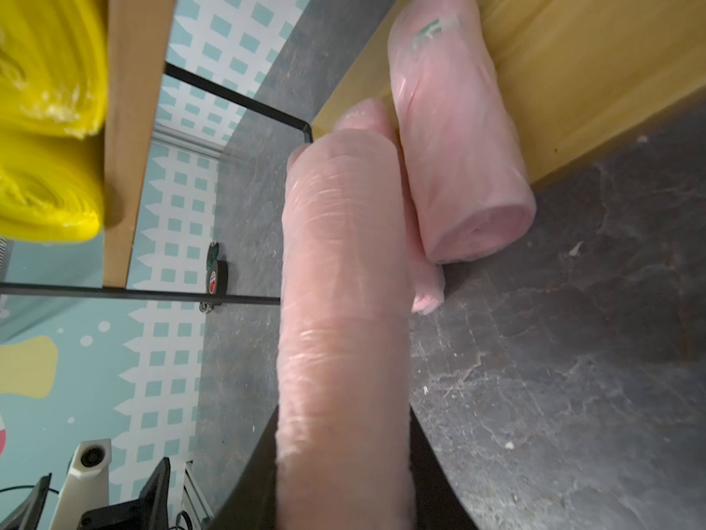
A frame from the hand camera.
Between the point at <623, 194> and the point at <266, 478>, what's closest to the camera?
the point at <266, 478>
Figure out the depth difference between the point at <97, 142> and the closer point at <405, 494>
No need to be exact.
3 cm
What is the depth value of the point at <483, 324>? No need to be exact.
17 cm
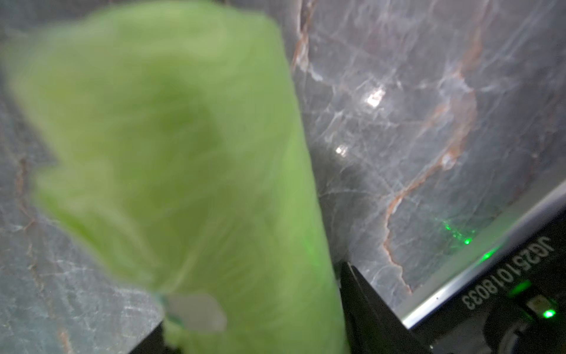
Between the point at <334, 331> and the point at <375, 237>, what's closest to the camera?
the point at <334, 331>
What is the depth value of the point at <418, 205>? No need to be exact.
9 cm
